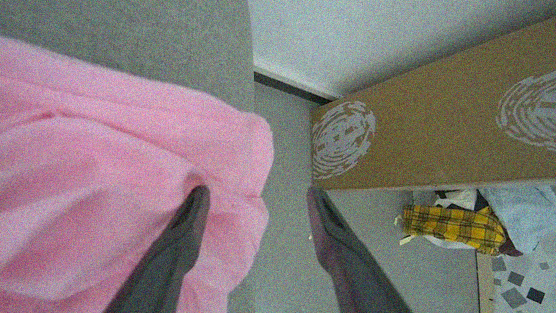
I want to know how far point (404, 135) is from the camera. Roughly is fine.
22 inches
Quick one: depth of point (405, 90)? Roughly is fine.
22 inches
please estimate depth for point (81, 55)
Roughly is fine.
6 inches
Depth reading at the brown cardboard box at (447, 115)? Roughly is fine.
19 inches
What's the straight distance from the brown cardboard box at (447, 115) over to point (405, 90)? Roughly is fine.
4 inches
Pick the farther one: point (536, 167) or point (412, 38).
point (412, 38)
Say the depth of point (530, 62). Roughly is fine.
16 inches
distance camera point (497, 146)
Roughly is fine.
17 inches
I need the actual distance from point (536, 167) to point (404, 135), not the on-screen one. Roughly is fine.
8 inches
